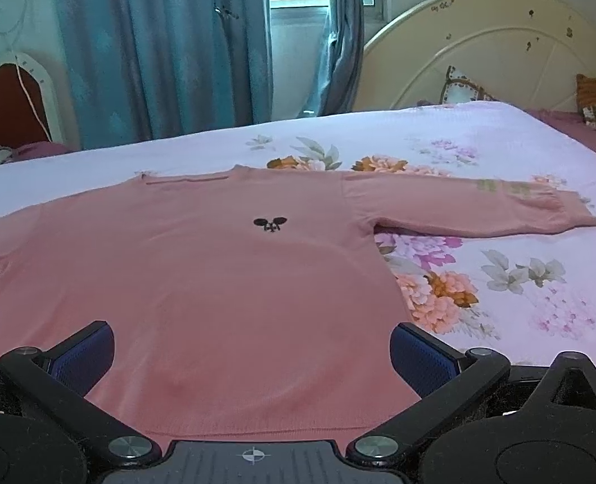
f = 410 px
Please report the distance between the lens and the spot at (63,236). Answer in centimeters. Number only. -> 55.6
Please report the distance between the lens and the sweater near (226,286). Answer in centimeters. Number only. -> 46.8
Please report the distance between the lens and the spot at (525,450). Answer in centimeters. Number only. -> 5.4
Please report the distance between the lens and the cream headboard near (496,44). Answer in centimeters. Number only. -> 161.4
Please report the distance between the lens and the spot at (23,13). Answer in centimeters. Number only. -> 132.8
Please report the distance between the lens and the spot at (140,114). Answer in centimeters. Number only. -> 159.4
